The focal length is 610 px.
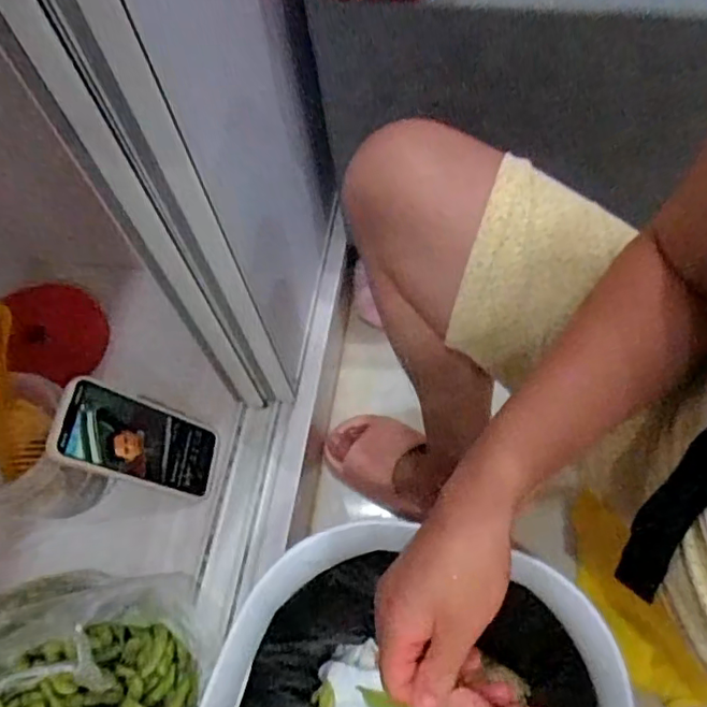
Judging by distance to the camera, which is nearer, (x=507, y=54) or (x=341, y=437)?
(x=507, y=54)

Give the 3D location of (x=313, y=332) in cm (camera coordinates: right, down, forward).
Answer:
(-4.6, -2.6, 75.2)

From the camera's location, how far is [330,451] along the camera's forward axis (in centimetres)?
76.7

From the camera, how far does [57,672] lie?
52.5 cm

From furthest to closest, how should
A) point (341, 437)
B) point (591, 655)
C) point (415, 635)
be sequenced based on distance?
point (341, 437) → point (591, 655) → point (415, 635)

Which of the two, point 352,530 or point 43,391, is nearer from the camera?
point 352,530

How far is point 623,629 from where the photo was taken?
638mm

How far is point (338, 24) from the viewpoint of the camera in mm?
549

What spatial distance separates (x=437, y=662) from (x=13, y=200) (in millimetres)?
664

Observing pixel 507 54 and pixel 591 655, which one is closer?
pixel 591 655

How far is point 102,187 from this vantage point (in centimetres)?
41.8

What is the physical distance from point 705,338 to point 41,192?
0.68m

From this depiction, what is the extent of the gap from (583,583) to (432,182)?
50.6 cm

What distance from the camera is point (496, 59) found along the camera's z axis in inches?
20.42

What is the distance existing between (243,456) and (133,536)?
131 millimetres

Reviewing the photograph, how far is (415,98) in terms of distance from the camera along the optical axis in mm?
570

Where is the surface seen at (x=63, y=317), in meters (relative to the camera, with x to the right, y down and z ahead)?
(-0.335, -0.042, 0.760)

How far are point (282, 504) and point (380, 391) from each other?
208 mm

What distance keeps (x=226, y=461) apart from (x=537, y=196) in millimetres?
428

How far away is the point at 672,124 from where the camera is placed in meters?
0.55

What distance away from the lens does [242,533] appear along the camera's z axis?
634 mm

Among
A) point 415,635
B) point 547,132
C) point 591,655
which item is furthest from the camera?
point 547,132

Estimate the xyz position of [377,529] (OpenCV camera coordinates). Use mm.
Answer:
(19, 128, 445)
